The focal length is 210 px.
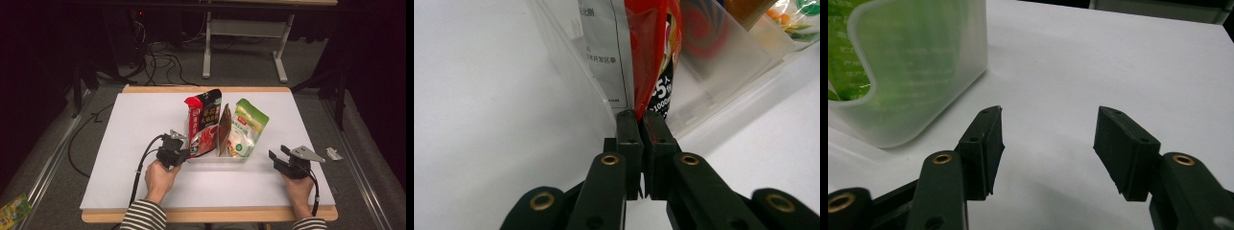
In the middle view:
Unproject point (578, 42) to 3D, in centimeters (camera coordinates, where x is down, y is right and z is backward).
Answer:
(-6.9, -3.7, -19.7)

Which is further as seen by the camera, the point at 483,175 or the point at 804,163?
the point at 804,163

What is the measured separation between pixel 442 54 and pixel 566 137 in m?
0.131

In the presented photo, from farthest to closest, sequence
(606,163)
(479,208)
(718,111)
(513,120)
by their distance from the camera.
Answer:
(718,111) > (513,120) > (479,208) > (606,163)

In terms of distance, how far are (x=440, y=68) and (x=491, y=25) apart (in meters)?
0.058

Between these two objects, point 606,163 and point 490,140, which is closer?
point 606,163

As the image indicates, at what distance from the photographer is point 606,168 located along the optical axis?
0.219ft

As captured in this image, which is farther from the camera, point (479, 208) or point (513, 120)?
point (513, 120)

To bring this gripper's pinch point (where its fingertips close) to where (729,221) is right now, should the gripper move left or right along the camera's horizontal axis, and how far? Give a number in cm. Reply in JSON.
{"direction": "right", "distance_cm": 1.7}

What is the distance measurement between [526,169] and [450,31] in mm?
148

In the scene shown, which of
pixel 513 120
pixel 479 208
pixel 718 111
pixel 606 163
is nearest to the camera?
pixel 606 163

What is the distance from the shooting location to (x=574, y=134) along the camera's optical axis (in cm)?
16.6

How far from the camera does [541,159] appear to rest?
15.5 cm

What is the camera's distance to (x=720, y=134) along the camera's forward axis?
0.181 meters

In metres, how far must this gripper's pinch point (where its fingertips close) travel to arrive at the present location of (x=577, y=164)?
0.066

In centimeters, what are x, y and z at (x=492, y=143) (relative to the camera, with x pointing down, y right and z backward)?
(2.1, -9.3, -15.5)

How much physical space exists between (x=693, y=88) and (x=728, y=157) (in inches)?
2.64

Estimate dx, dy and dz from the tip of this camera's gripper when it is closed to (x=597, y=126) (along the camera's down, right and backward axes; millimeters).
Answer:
(1, -25, -49)

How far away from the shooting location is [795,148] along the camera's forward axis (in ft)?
0.605

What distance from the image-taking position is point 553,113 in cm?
17.0

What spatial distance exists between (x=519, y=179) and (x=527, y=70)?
0.092 meters

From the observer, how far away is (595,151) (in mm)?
162

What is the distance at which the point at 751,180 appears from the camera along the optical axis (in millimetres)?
169

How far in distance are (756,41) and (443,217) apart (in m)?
0.236

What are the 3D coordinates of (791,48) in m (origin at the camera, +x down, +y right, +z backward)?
(-0.045, 0.119, -0.140)

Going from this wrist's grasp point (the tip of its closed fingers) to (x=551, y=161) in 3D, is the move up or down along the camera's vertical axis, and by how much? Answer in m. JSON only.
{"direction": "down", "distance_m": 0.027}

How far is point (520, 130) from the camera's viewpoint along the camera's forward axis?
0.161 metres
